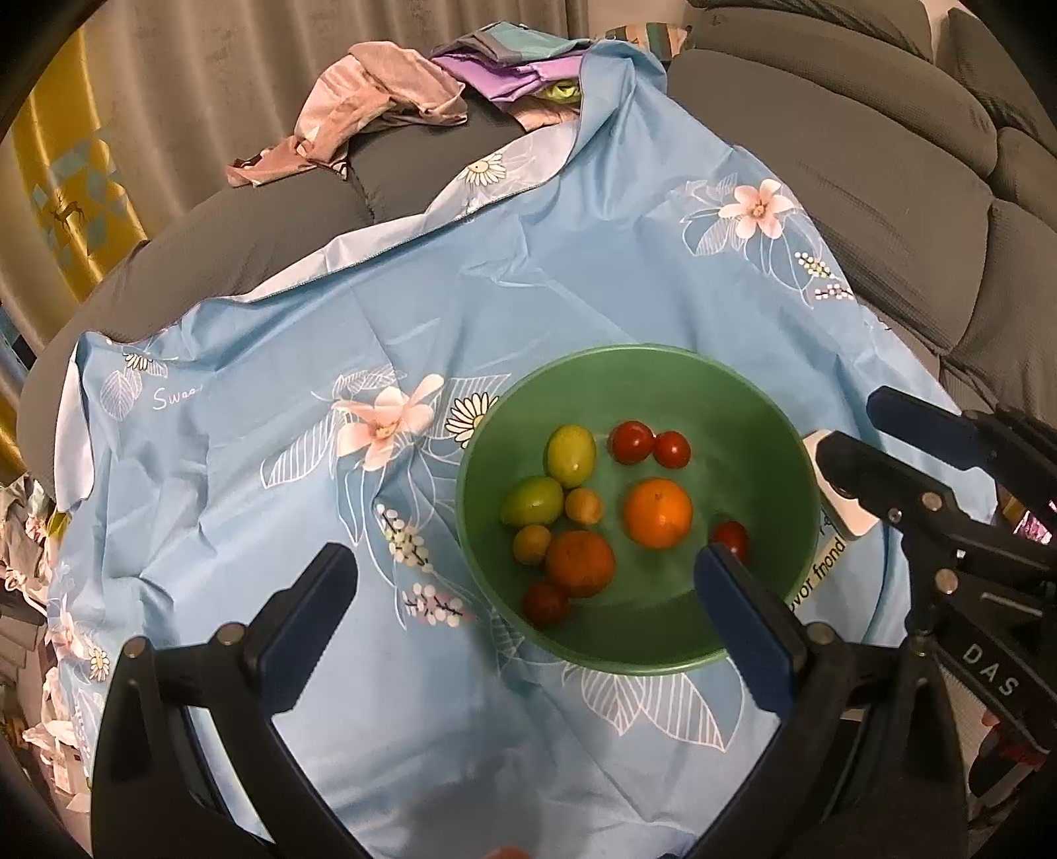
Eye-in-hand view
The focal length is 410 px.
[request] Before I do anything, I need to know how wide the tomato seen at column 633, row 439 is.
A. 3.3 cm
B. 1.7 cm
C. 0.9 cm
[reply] A
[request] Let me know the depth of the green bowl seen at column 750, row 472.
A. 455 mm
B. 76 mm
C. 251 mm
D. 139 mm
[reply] C
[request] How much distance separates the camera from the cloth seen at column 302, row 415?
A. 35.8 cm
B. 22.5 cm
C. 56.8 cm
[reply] A
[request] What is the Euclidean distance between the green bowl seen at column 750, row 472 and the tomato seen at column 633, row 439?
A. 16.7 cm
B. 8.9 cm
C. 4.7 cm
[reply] B
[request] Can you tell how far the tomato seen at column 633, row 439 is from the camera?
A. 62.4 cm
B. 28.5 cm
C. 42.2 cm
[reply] B
